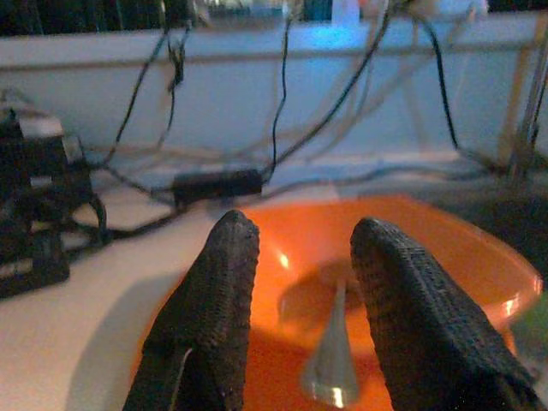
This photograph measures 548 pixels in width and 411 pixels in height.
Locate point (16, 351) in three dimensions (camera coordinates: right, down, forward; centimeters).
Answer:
(-18.5, 10.4, 24.8)

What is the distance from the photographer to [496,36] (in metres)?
0.483

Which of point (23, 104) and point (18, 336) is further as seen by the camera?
point (23, 104)

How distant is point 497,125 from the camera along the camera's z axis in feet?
1.802

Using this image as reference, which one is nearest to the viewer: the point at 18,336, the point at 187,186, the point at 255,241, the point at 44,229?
the point at 255,241

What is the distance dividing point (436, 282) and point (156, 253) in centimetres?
35.0

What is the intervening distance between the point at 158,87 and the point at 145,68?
0.101 feet

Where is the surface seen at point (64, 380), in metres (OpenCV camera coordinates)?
(-0.135, 0.112, 0.222)

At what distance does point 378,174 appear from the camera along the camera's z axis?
564mm

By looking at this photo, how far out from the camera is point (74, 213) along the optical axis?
0.486 metres

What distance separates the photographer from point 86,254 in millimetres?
379

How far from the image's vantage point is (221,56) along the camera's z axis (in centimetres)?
49.4

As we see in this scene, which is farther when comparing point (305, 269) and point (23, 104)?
point (23, 104)

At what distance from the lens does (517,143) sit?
0.523m

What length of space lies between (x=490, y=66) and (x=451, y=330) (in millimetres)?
584

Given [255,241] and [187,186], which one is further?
[187,186]

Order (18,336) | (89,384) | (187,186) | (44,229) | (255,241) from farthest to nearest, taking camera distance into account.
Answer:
1. (187,186)
2. (44,229)
3. (18,336)
4. (89,384)
5. (255,241)

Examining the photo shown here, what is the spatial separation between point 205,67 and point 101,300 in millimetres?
351

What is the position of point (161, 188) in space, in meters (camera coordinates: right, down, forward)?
(-0.176, -0.026, 0.537)

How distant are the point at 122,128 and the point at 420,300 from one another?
0.558 m

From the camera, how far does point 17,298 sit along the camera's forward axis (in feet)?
1.016

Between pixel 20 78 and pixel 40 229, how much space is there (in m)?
0.268

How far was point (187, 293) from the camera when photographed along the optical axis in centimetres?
6.8
